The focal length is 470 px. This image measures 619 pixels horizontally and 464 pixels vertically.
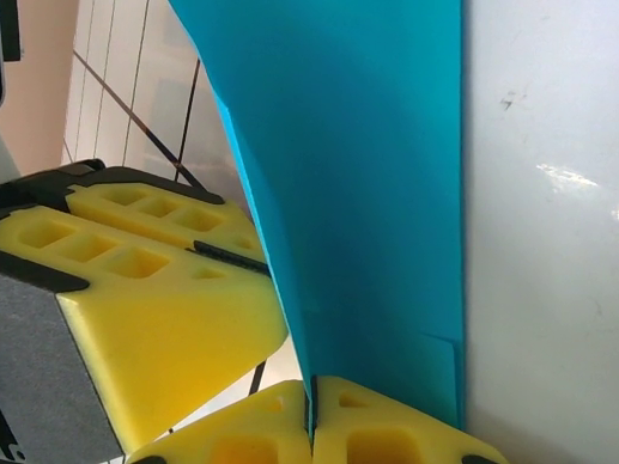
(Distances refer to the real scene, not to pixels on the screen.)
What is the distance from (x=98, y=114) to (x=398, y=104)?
347 mm

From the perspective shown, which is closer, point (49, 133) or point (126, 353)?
point (126, 353)

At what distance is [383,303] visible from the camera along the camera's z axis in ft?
0.28

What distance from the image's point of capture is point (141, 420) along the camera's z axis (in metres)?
0.09

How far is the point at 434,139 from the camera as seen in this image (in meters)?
0.08

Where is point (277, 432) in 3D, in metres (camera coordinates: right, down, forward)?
(-0.005, 0.030, 0.070)

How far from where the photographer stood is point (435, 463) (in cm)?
6.2

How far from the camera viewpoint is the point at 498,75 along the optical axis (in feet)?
0.25

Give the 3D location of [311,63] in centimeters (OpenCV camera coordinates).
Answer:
(0.0, -3.2, 8.9)

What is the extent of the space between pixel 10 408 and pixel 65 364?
0.03 metres

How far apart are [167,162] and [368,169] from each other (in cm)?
15.5

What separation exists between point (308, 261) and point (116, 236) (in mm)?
43

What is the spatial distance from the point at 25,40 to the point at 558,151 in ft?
2.01

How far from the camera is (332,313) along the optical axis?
0.299 feet

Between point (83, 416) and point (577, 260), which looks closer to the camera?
point (577, 260)

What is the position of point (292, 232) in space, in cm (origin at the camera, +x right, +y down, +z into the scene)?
(-0.3, 0.0, 9.0)

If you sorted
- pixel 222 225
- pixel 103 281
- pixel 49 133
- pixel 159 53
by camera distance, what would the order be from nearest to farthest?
pixel 103 281 < pixel 222 225 < pixel 159 53 < pixel 49 133

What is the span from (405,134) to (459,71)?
0.044 feet

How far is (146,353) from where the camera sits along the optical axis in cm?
8.6

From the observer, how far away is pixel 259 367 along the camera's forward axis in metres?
0.14

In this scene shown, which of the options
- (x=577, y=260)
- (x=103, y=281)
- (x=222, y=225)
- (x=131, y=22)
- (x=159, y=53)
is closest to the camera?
(x=577, y=260)

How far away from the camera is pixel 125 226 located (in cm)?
11.1

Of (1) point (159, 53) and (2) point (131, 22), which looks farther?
(2) point (131, 22)
